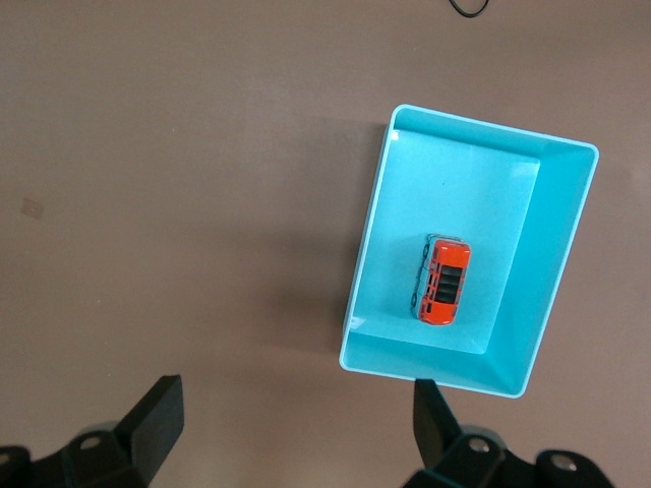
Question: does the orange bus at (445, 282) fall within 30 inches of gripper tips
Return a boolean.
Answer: True

